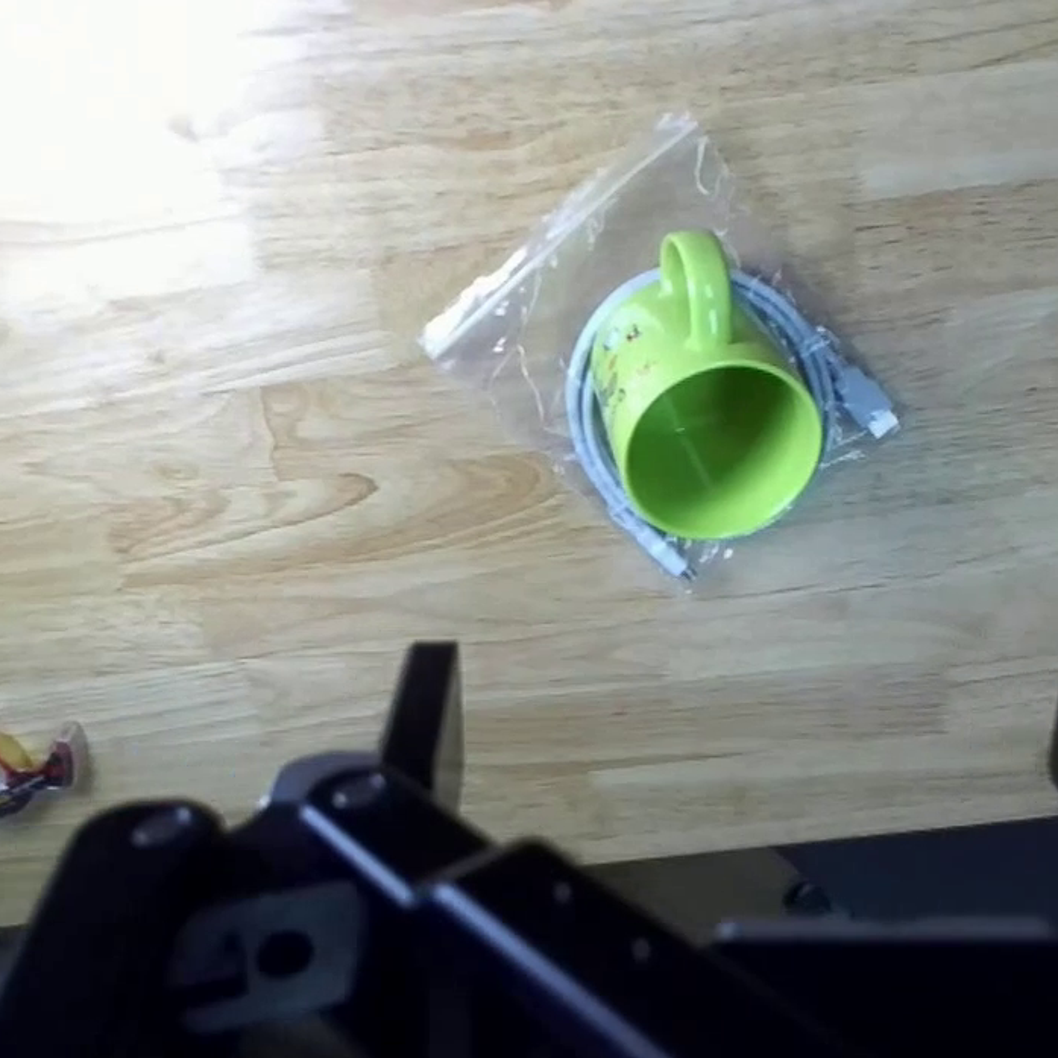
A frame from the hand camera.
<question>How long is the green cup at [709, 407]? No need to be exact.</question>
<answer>12 centimeters.</answer>
